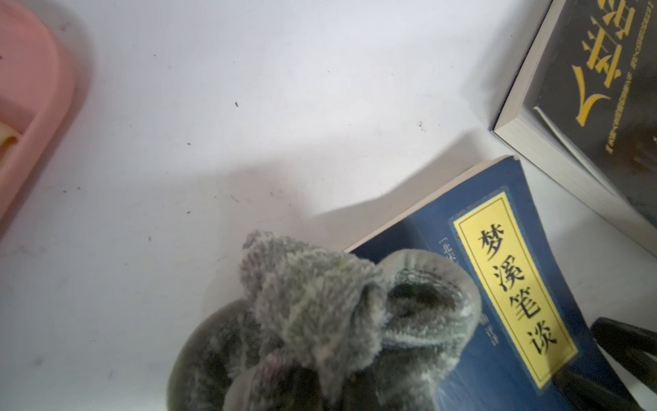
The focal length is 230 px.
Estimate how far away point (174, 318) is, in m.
0.103
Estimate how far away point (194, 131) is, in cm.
11.4
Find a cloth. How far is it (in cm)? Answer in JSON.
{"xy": [338, 313], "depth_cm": 6.7}
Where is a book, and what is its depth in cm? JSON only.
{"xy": [497, 284], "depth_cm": 11.8}
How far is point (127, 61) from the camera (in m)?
0.113
